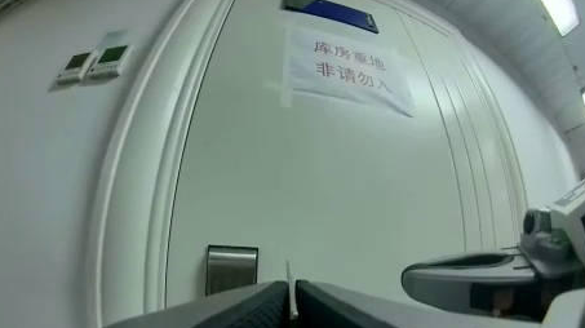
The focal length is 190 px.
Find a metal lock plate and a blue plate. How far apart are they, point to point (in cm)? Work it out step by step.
Metal lock plate: pixel (231, 270), depth ≈ 24.3 cm
Blue plate: pixel (328, 12), depth ≈ 42.7 cm
Gap across the image ≈ 62.9 cm
Depth gap = 42.7 - 24.3 = 18.4 cm
Total distance = sqrt(gap across the image^2 + depth gap^2) = sqrt(62.9^2 + 18.4^2) = 65.5 cm
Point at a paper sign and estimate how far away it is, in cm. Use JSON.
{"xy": [341, 72], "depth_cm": 37.0}
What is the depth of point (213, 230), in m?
0.257
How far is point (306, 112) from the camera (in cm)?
33.0
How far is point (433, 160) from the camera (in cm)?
36.0
